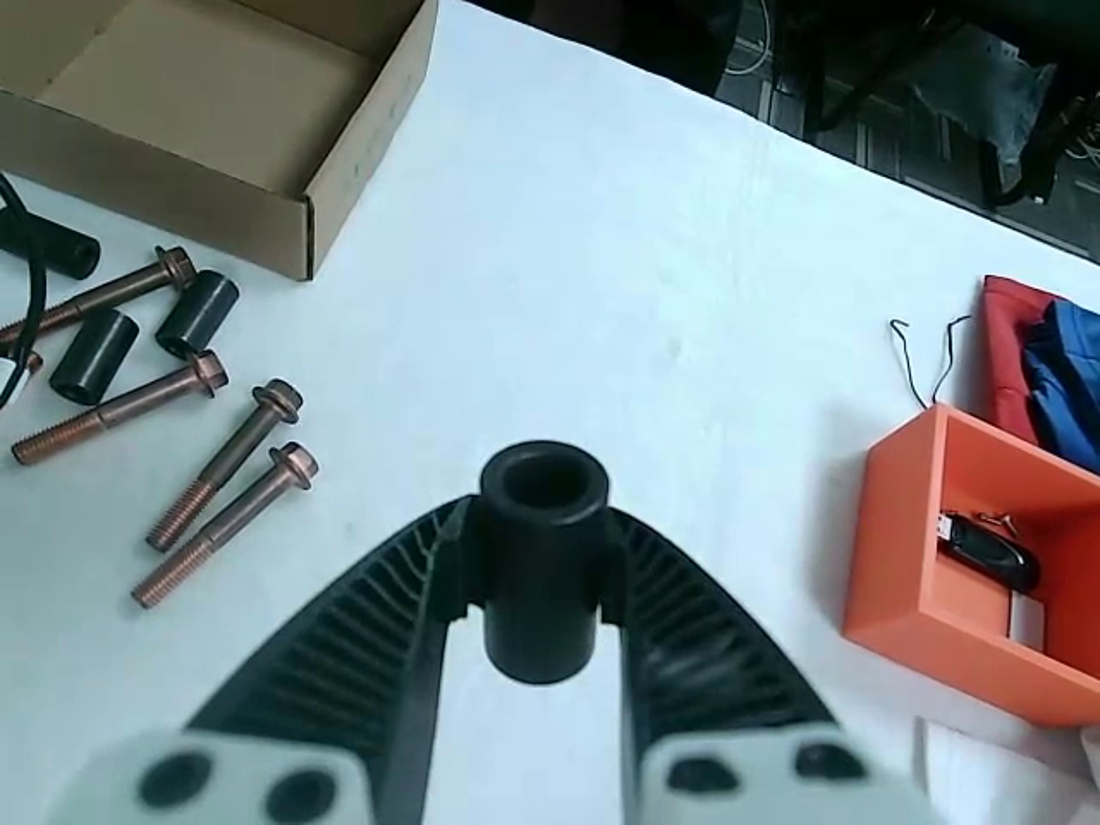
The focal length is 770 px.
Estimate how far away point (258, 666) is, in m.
0.096
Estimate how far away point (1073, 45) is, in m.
1.314
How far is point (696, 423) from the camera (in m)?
0.361
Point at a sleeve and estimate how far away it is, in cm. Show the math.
Position in the image: (540, 604)
Opposite edges: (551, 442), (551, 683)
Apparent size = 683 - 442 = 241 px
Actual size ≈ 4.6 cm
Depth = focal length · actual size / apparent size = 770 · 4.6 / 241 = 14.7 cm
